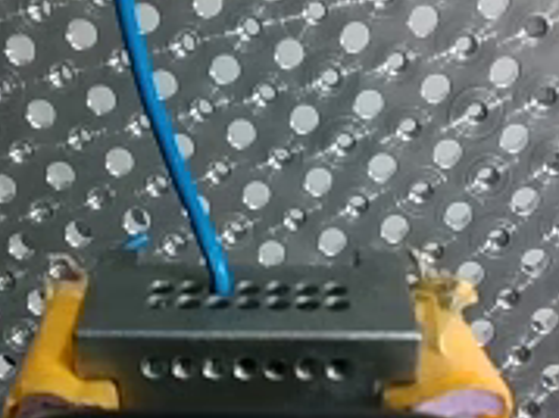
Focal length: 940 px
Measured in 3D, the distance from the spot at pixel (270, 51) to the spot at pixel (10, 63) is 8.1 cm.
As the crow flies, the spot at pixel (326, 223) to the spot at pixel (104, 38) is 9.6 cm.
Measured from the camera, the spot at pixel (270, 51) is 29.6 cm away.
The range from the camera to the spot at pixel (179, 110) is 30.1 cm.
